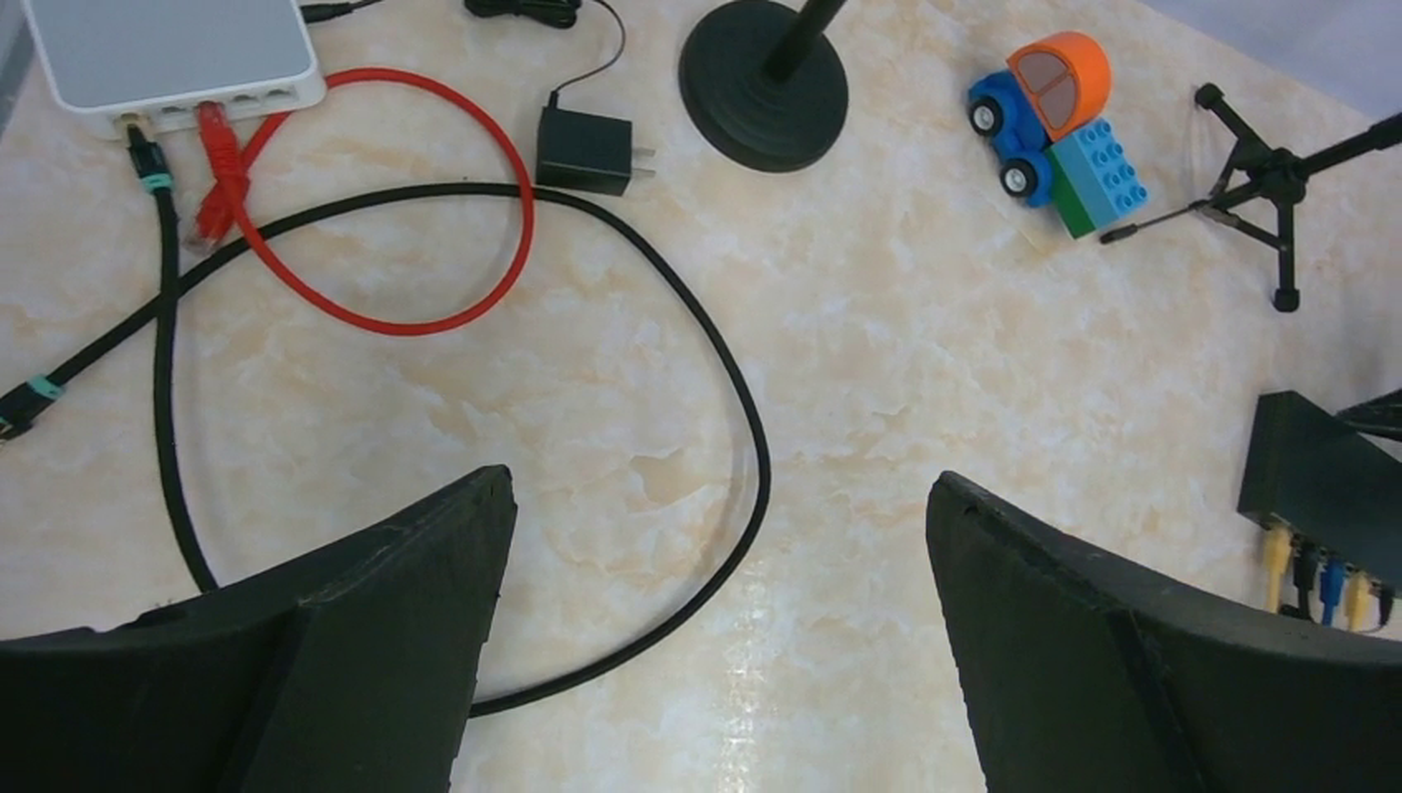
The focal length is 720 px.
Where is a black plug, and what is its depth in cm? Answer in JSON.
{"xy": [586, 149], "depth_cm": 37.4}
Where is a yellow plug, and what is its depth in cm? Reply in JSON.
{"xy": [1277, 537], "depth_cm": 51.4}
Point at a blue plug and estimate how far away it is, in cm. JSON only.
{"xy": [1331, 579], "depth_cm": 52.0}
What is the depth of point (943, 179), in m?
0.483
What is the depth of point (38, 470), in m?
0.297
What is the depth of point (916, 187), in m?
0.474
